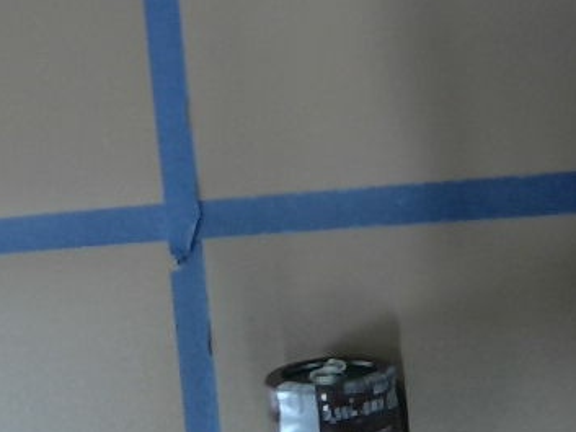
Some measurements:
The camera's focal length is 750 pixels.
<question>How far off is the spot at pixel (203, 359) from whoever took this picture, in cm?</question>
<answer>Maybe 20.1 cm.</answer>
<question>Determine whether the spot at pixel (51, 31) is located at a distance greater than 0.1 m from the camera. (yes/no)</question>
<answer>Yes</answer>
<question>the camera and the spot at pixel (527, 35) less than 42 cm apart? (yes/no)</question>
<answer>Yes</answer>
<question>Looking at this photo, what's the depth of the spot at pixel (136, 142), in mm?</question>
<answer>Maybe 204 mm.</answer>
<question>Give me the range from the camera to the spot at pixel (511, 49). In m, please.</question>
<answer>Roughly 0.171 m.</answer>
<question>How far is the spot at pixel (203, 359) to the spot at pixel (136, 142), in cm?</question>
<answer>Close to 6.0 cm.</answer>
